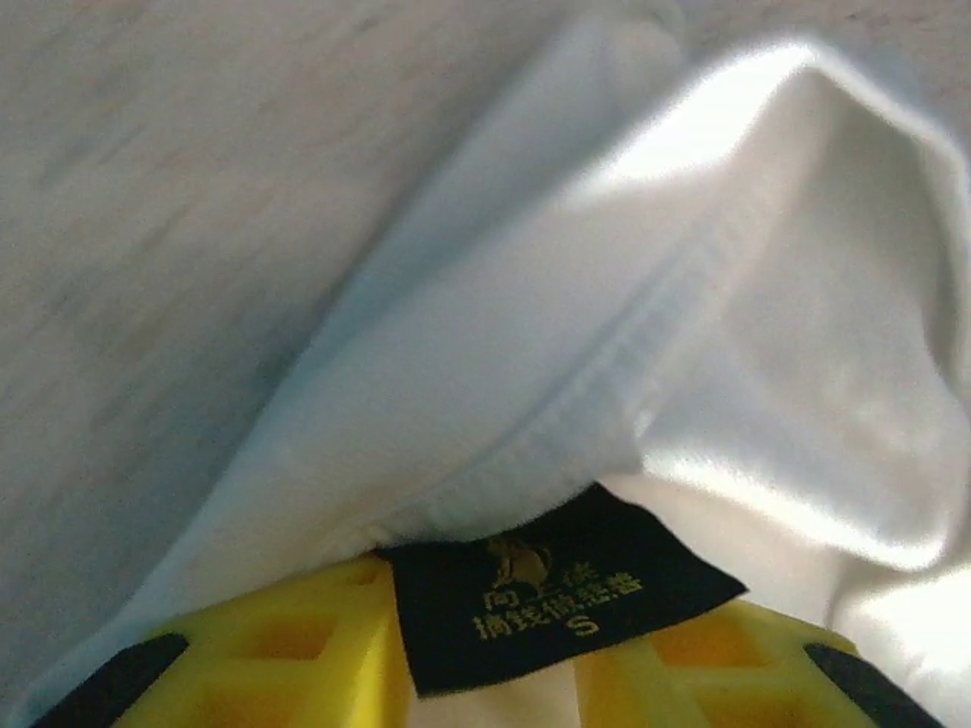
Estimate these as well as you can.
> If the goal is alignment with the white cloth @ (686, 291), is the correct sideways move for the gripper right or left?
right
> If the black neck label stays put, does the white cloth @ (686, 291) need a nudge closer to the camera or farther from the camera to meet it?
closer
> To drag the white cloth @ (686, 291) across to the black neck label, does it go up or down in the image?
down
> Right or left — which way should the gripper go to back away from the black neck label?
left
